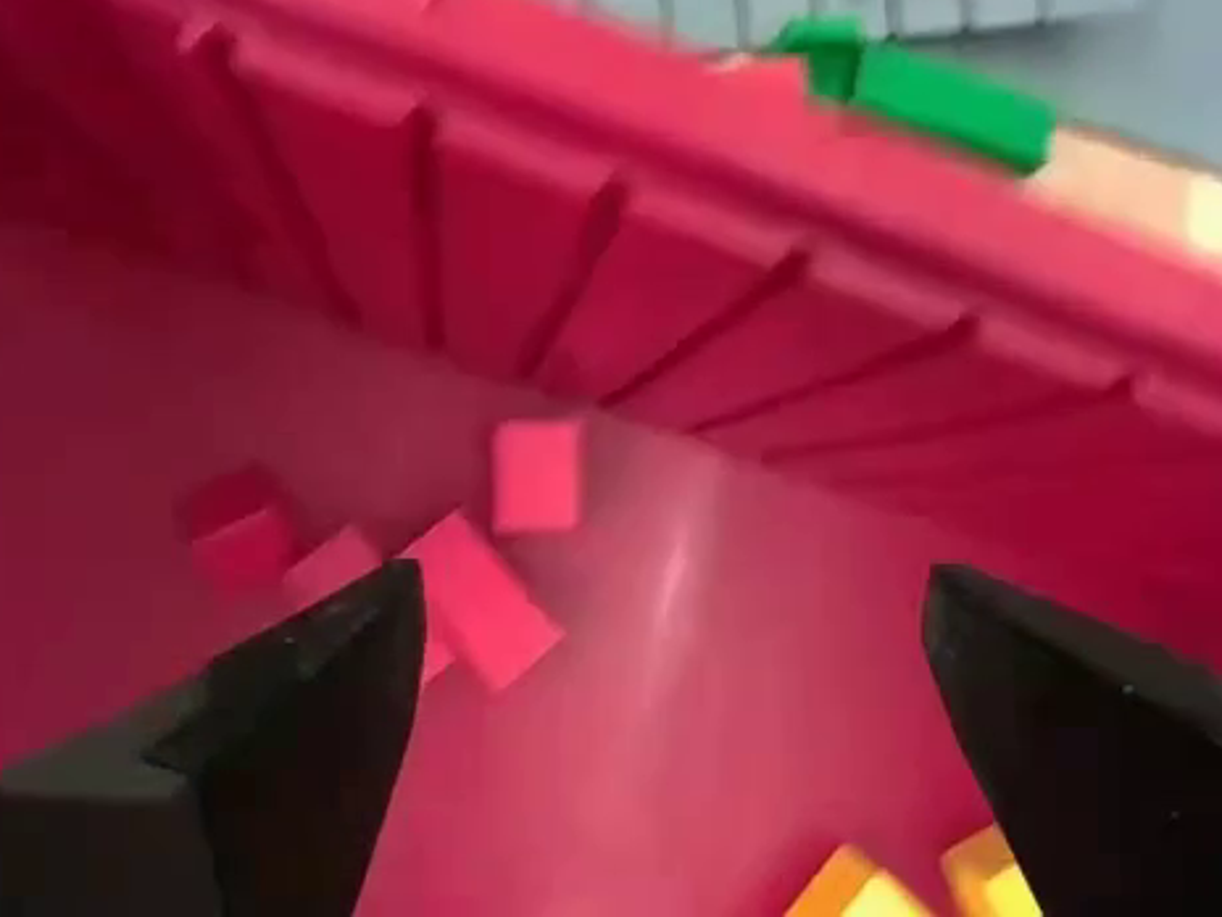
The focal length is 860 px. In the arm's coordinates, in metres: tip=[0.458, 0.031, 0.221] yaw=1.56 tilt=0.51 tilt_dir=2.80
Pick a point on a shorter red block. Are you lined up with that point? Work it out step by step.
Shorter red block: at (491, 623)
Spot straight below the gripper: (528, 579)
Offset right in the picture ≈ -0.015 m
Offset up in the picture ≈ -0.015 m
Picture right, in the arm's axes = (cos(yaw), sin(yaw)) = (cos(1.56), sin(1.56)) = (0.011, 1.000)
Picture up, in the arm's axes = (-sin(yaw), cos(yaw)) = (-1.000, 0.011)
Move = offset right * picture right + offset up * picture up = -0.015 * (0.011, 1.000) + (-0.015) * (-1.000, 0.011) = (0.015, -0.015) m
Target = tip + move = (0.458, 0.031) + (0.015, -0.015) = (0.473, 0.016) m
Length of the move = sqrt(0.015^2 + (-0.015)^2) = 0.021 m
Lined up (within 0.02 m)? 0.021 >= 0.02, so no
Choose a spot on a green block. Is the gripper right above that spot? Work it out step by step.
Green block: at (928, 96)
Spot straight below the gripper: (528, 579)
Offset right in the picture ≈ 0.159 m
Offset up in the picture ≈ 0.193 m
Picture right, in the arm's axes = (cos(yaw), sin(yaw)) = (cos(1.56), sin(1.56)) = (0.011, 1.000)
Picture up, in the arm's axes = (-sin(yaw), cos(yaw)) = (-1.000, 0.011)
Move = offset right * picture right + offset up * picture up = 0.159 * (0.011, 1.000) + 0.193 * (-1.000, 0.011) = (-0.191, 0.161) m
Target = tip + move = (0.458, 0.031) + (-0.191, 0.161) = (0.267, 0.192) m
Length of the move = sqrt((-0.191)^2 + 0.161^2) = 0.250 m
Lined up (within 0.02 m)? 0.250 >= 0.02, so no
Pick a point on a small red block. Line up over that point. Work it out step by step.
Small red block: at (238, 530)
Spot straight below the gripper: (528, 579)
Offset right in the picture ≈ -0.100 m
Offset up in the picture ≈ 0.017 m
Picture right, in the arm's axes = (cos(yaw), sin(yaw)) = (cos(1.56), sin(1.56)) = (0.011, 1.000)
Picture up, in the arm's axes = (-sin(yaw), cos(yaw)) = (-1.000, 0.011)
Move = offset right * picture right + offset up * picture up = -0.100 * (0.011, 1.000) + 0.017 * (-1.000, 0.011) = (-0.018, -0.100) m
Target = tip + move = (0.458, 0.031) + (-0.018, -0.100) = (0.440, -0.069) m
Length of the move = sqrt((-0.018)^2 + (-0.100)^2) = 0.102 m
Lined up to begin with (within 0.02 m)? 0.102 >= 0.02, so no
